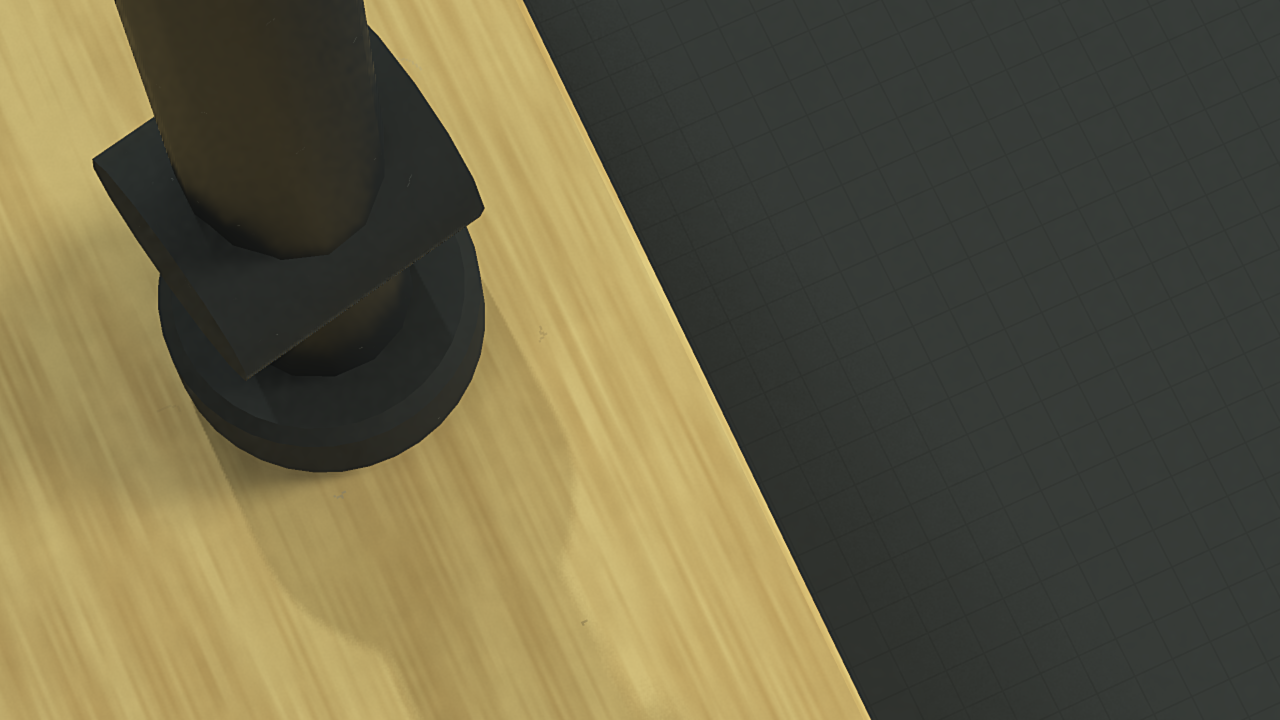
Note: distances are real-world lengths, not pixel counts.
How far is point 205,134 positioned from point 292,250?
87 mm

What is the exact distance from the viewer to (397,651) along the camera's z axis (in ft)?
3.35

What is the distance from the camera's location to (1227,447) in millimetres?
1901

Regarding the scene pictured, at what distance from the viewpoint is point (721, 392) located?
1.91 metres

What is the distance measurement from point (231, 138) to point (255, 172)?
2.3 centimetres

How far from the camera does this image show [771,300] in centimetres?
192.3

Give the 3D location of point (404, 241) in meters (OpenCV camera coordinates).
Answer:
(-0.057, -0.029, 0.920)

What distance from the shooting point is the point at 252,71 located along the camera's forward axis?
771mm

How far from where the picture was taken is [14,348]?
1044 mm

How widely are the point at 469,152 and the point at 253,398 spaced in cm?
10.3

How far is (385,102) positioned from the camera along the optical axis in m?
0.91

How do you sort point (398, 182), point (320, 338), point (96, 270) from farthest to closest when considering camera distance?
point (96, 270) → point (320, 338) → point (398, 182)

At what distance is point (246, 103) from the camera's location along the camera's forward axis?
2.588 feet

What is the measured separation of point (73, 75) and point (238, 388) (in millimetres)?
119

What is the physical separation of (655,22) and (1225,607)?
0.42 m

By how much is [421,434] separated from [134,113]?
12.6cm

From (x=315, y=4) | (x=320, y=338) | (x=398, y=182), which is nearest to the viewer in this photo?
(x=315, y=4)

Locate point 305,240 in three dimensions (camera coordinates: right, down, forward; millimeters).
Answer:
(-78, -28, 893)

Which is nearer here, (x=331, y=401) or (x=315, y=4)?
(x=315, y=4)

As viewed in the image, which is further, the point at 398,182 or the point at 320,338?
the point at 320,338

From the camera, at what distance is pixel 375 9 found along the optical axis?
1.07 meters

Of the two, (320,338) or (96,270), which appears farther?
(96,270)

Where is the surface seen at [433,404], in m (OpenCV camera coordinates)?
(-0.055, 0.012, 1.011)
